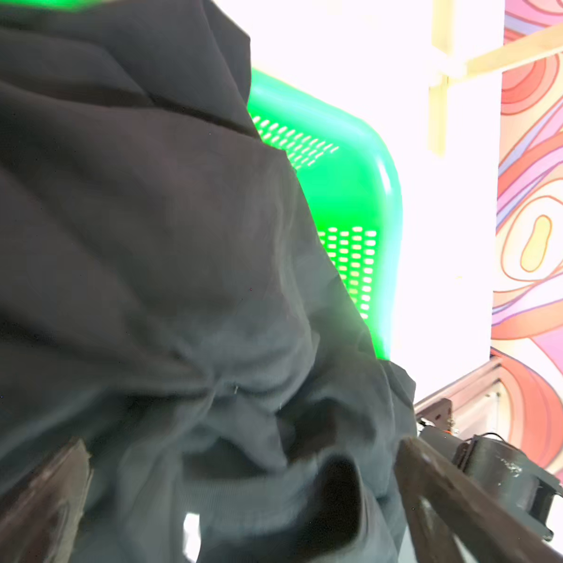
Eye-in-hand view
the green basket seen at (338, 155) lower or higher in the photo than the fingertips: Higher
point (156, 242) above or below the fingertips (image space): Above
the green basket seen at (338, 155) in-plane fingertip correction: Right: 77 millimetres, then up: 57 millimetres
